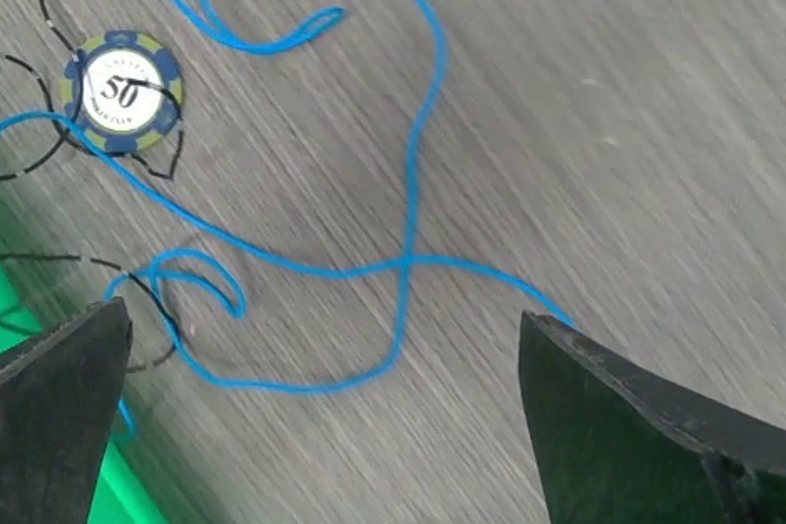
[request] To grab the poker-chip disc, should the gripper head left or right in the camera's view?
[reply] left
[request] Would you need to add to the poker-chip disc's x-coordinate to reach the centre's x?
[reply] yes
